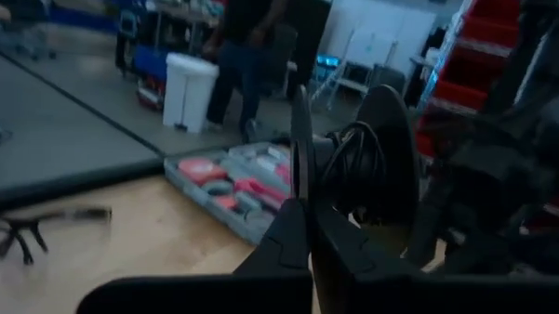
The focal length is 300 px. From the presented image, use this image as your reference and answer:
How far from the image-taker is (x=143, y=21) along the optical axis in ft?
10.971

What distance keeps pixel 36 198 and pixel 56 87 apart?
324.6cm

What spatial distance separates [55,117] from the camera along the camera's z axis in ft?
7.525

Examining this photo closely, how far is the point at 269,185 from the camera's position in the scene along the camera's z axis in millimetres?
470

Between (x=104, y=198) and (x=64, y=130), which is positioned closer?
(x=104, y=198)

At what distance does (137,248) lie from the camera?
1.020 feet

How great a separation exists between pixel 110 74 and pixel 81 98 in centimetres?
112.2

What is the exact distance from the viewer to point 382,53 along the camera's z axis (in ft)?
12.694

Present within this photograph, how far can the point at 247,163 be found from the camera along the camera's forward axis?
523 mm

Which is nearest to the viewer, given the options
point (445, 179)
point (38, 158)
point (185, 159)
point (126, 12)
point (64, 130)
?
point (445, 179)

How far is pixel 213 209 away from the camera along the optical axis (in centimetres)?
38.1

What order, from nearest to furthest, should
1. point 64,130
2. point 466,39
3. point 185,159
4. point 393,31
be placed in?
point 185,159 → point 466,39 → point 64,130 → point 393,31

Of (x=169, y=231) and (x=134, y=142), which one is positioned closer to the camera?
(x=169, y=231)

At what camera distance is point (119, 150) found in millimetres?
2089

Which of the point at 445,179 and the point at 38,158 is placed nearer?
the point at 445,179

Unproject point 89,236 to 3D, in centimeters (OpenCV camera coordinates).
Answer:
(-19.5, 8.2, 30.9)

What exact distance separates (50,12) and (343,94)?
407.7 centimetres

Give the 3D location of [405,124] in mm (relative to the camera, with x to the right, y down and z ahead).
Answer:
(49, -12, 116)

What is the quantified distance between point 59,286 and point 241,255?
168 mm

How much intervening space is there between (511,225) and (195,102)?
2.563 metres

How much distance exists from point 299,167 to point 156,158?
38.4 cm

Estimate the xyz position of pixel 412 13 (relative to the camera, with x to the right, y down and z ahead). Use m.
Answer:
(1.614, -1.742, 3.635)

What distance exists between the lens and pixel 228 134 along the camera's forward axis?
9.645 feet
